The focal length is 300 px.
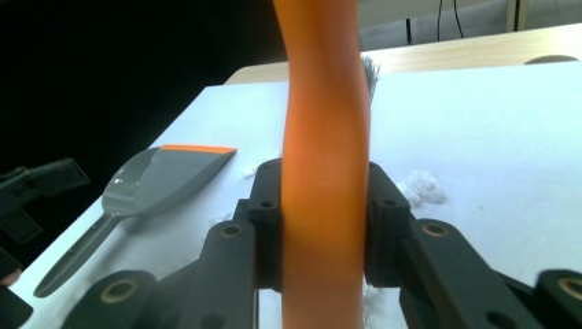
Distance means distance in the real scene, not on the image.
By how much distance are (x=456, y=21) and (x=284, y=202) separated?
1452 mm

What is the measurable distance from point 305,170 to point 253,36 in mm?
1398

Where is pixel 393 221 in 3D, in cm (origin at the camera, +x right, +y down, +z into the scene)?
(2.6, 1.5, 7.6)

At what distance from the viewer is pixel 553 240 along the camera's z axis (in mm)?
188

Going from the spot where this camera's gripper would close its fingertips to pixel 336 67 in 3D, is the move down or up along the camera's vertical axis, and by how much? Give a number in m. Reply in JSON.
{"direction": "up", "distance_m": 0.031}

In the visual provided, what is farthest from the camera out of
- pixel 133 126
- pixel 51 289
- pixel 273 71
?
pixel 133 126

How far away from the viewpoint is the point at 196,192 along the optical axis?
1.255 ft

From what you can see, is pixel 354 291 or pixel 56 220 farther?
pixel 56 220

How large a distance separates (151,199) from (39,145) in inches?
34.53

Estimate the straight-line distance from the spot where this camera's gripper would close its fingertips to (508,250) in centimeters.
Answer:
16.5

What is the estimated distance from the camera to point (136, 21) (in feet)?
4.026

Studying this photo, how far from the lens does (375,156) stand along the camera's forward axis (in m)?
0.298

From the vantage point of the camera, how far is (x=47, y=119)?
1004 mm

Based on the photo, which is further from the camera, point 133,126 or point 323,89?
point 133,126

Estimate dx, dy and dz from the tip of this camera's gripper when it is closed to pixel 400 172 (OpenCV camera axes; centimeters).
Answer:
(9.1, 0.1, 16.0)

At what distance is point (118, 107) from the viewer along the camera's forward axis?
118.1cm

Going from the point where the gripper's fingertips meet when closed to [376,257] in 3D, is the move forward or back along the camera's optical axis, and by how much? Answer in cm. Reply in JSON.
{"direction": "back", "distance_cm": 3.4}

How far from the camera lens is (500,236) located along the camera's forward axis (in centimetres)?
20.2

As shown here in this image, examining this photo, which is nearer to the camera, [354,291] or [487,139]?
[354,291]

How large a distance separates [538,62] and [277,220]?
38.7 centimetres

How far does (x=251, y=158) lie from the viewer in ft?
1.261

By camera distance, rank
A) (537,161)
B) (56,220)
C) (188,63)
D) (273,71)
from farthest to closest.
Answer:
(188,63), (56,220), (273,71), (537,161)

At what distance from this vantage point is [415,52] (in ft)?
1.423

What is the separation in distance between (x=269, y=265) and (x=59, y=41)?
1310 mm

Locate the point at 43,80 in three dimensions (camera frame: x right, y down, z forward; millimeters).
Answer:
(-827, -281, 990)

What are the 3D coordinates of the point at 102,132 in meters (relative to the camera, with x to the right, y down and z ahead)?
(-0.722, -0.122, 1.137)
